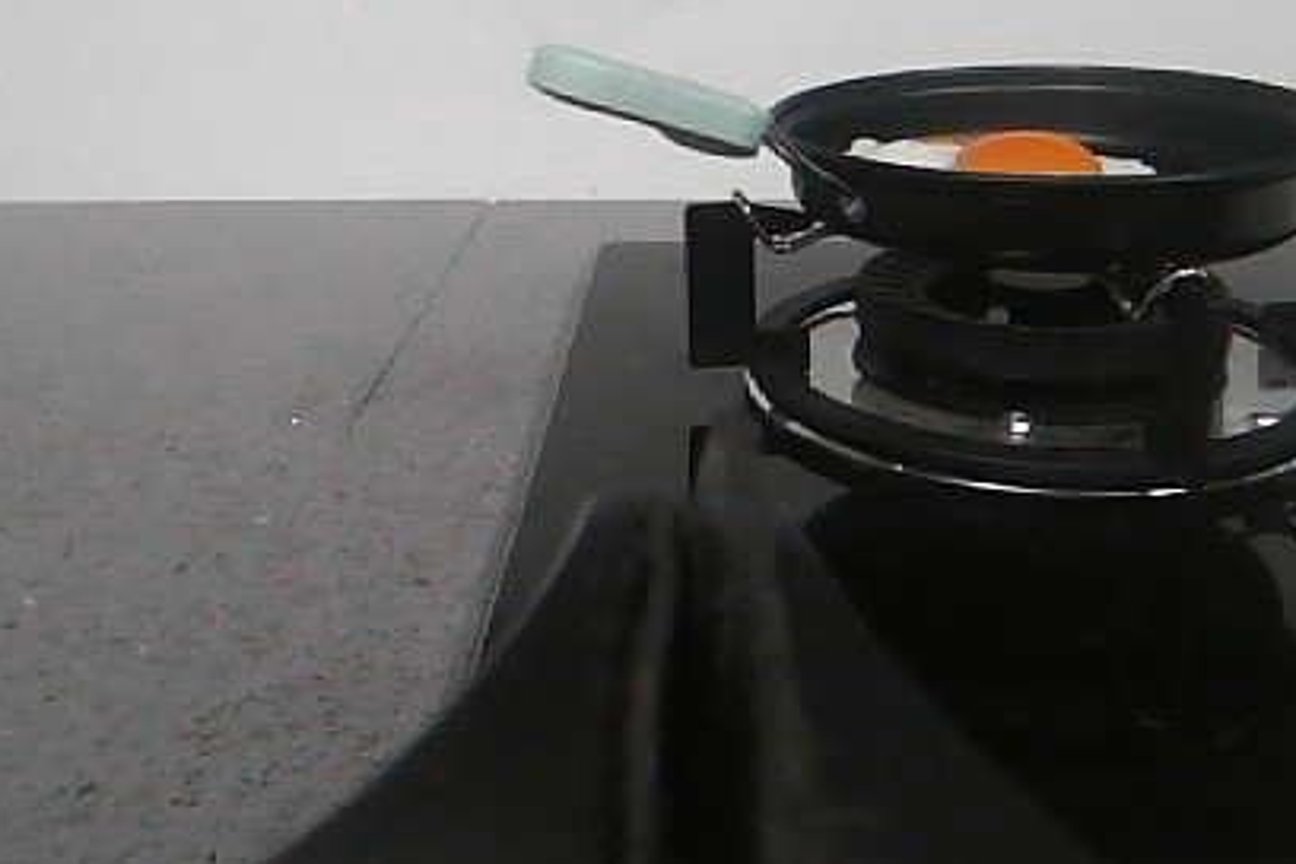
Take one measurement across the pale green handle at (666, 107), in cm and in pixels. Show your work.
Physical size ~ 6.3 cm
Opposite edges: (528, 66), (762, 136)
Size in the image = sqrt((762 - 528)**2 + (136 - 66)**2) = 244 px
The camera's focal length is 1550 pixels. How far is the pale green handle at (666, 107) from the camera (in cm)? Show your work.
Depth = focal length * physical size / size in the image = 1550 * 6.3 / 244 = 40.0 cm
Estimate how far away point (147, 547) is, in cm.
38.8
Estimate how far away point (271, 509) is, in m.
0.410
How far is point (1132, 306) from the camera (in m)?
0.397
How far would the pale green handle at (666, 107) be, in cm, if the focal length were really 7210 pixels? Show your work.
Depth = focal length * physical size / size in the image = 7210 * 6.3 / 244 = 186.2 cm
